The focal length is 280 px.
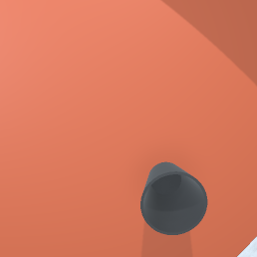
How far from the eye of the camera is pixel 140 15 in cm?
37.8

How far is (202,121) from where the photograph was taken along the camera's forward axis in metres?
0.384

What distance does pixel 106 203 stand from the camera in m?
0.398

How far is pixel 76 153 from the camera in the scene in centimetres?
39.5

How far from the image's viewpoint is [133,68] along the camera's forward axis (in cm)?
38.3

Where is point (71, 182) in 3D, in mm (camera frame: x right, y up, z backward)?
(-83, -77, -398)

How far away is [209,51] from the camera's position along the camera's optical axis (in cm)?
37.7

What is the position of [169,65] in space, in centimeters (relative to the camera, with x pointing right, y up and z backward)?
(5.6, 8.7, -38.1)

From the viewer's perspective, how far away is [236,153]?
385 mm

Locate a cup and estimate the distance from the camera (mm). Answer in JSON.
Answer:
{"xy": [172, 200], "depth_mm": 366}

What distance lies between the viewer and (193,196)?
0.322m
